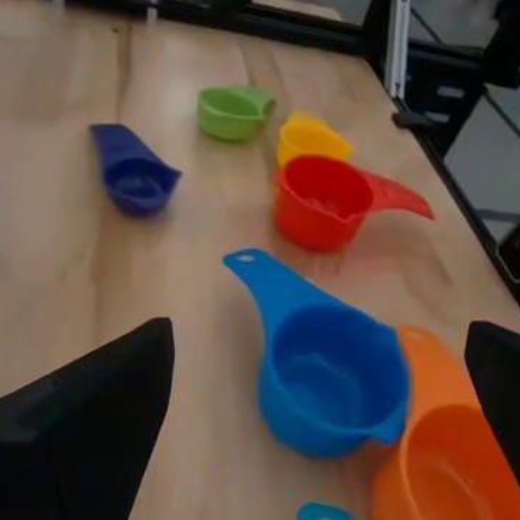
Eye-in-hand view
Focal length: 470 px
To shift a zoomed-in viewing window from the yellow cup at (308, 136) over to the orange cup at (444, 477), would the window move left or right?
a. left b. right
b
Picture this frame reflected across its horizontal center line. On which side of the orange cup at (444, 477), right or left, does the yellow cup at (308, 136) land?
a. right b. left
b
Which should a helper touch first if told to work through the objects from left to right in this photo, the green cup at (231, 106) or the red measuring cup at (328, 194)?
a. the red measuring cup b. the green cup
b
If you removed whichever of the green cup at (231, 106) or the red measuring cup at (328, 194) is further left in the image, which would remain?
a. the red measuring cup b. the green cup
a
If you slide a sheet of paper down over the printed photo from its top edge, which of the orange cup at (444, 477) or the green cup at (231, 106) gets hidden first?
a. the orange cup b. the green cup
b
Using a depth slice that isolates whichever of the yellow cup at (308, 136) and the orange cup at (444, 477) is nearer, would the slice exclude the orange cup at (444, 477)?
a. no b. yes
a
